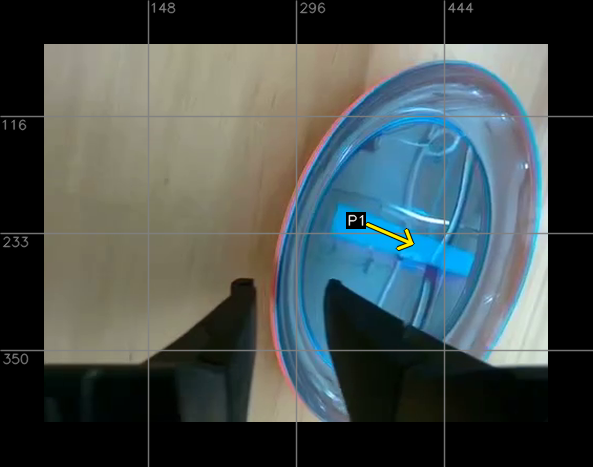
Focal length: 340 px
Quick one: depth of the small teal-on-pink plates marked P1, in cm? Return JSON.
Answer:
{"estimate_cm": 15.1}
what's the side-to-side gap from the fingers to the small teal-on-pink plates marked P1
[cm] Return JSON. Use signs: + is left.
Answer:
{"left_cm": -5.6}
